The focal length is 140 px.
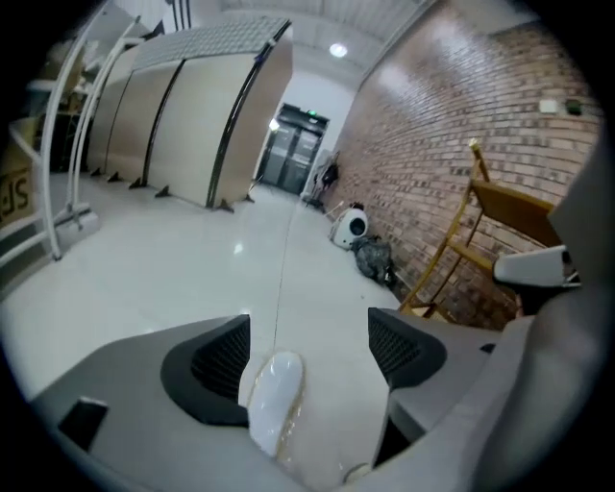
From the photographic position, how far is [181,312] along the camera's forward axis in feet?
0.987

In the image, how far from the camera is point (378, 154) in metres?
1.618

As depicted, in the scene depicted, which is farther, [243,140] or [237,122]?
[243,140]

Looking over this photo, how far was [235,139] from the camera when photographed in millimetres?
929

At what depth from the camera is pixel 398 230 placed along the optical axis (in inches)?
41.03

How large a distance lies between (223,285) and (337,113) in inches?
241.31

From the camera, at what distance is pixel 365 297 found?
2.400 feet

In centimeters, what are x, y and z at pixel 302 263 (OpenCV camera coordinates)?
(-4.0, 12.2, 82.7)

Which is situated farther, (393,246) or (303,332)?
(393,246)

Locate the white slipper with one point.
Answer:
[274,394]

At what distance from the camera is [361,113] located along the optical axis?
2689mm

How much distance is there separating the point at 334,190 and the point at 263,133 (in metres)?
2.001

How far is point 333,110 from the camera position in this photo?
13.236ft

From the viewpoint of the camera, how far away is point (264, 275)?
606 millimetres

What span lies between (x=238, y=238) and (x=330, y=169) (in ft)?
9.257

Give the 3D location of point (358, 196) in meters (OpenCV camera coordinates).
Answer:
(0.682, -0.635, 1.875)

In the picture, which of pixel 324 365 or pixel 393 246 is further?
pixel 393 246

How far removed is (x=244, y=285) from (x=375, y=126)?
2795 millimetres
